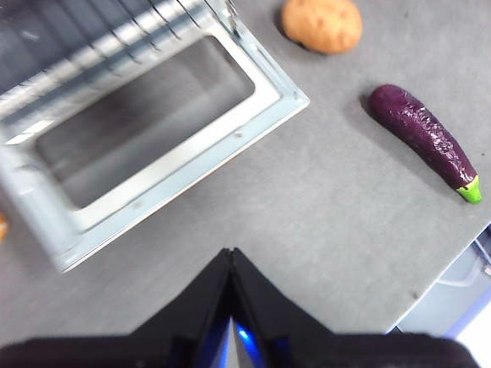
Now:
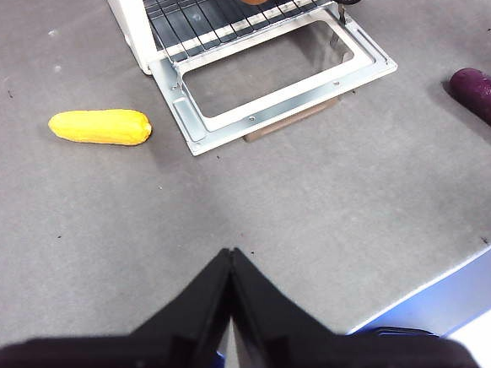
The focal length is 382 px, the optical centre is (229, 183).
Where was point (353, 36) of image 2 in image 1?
[252, 58]
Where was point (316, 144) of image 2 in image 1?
[225, 205]
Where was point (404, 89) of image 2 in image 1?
[318, 114]
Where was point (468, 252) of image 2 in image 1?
[399, 312]
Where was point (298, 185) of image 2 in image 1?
hidden
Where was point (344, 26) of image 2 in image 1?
[239, 42]
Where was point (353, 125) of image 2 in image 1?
[264, 172]
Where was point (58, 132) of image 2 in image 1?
out of view
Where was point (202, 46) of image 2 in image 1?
[51, 94]
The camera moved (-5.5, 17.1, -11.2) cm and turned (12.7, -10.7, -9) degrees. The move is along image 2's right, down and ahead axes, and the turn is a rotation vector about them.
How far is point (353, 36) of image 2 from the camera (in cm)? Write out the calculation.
Match in image 1: (252, 58)
Lens distortion: small
Corrected for the turn = (252, 58) rotated by (-12.7, 10.7, 9) degrees = (335, 155)
Parallax in y = 155 - 36 = 119 px
Pixels from centre = 155 - 183 = -28 px
Depth = (focal length * move down - pixels from centre * move ahead) / parallax = (382 * 17.1 - (-28) * (-11.2)) / 119 = (6532.2 - 313.6) / 119 = 6218.6 / 119 = 52.3 cm
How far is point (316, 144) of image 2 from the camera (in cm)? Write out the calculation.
Match in image 1: (225, 205)
Lens distortion: small
Corrected for the turn = (225, 205) rotated by (-12.7, 10.7, 9) degrees = (288, 298)
Parallax in y = 298 - 144 = 154 px
Pixels from centre = 298 - 183 = 115 px
Depth = (focal length * move down - pixels from centre * move ahead) / parallax = (382 * 17.1 - 115 * (-11.2)) / 154 = (6532.2 - (-1288)) / 154 = 7820.2 / 154 = 50.8 cm
